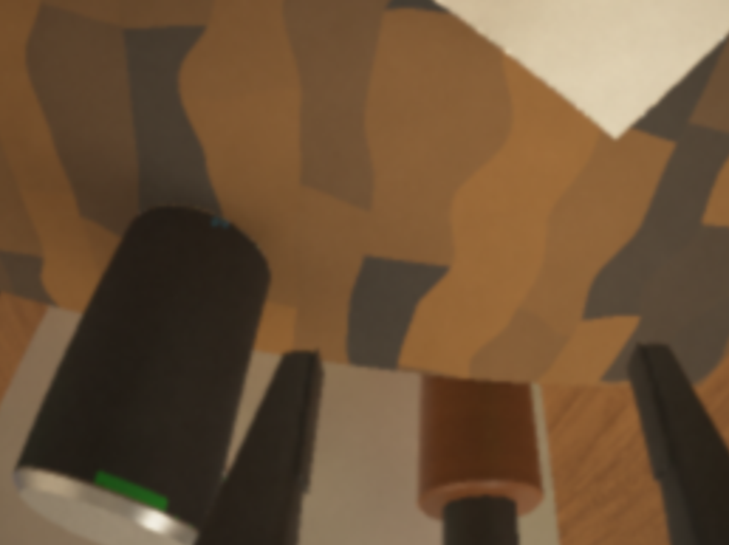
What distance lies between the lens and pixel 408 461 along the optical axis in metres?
0.54

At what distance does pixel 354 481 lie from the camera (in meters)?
0.52

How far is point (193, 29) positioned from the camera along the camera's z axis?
0.538 ft

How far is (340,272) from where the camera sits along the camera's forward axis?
239 mm

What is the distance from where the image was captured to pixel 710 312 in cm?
24.3

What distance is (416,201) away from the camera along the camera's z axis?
0.21 m

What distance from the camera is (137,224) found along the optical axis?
212 millimetres

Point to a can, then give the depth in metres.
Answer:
(151, 385), 0.164 metres
